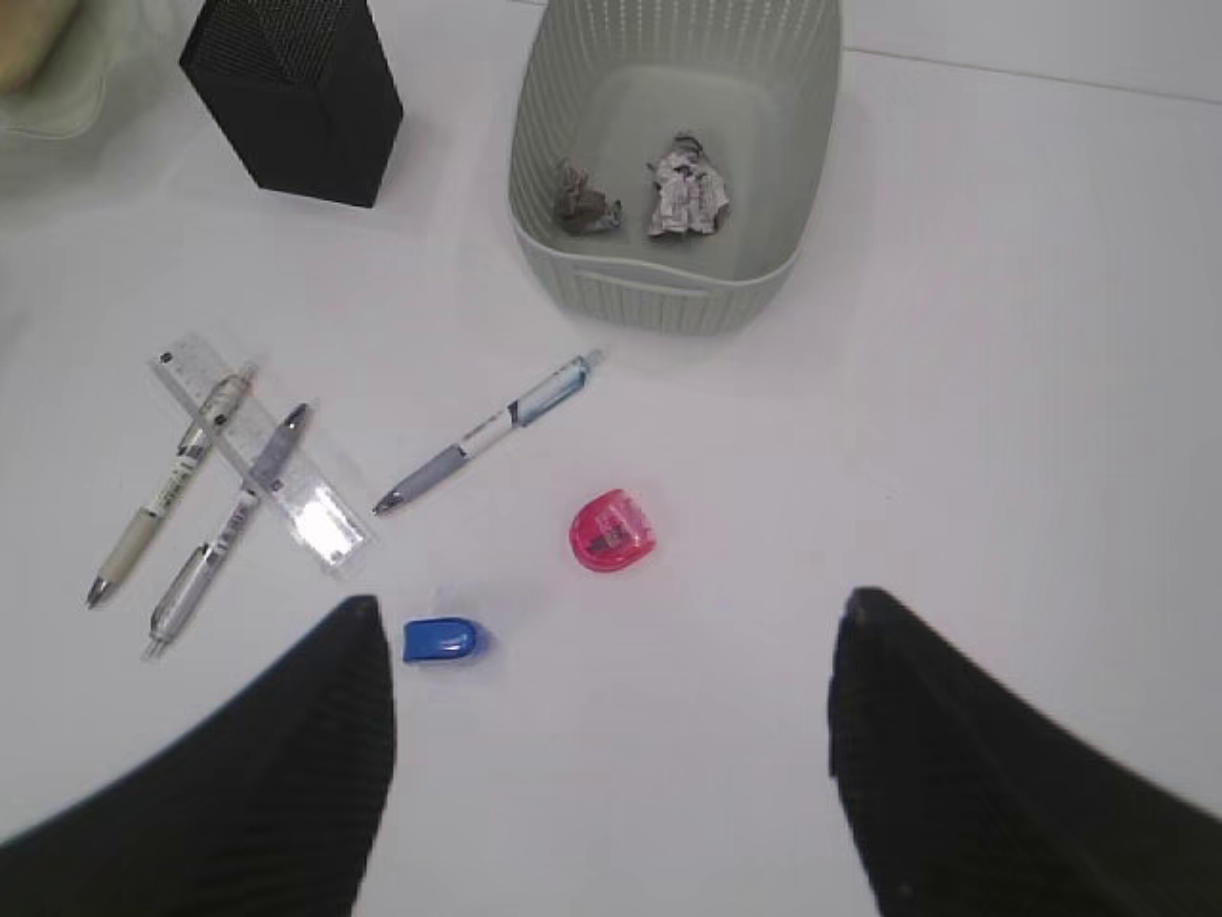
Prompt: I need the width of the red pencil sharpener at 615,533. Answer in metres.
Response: Somewhere near 0.041 metres.

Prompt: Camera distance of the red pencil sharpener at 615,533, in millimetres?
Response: Roughly 480 millimetres.

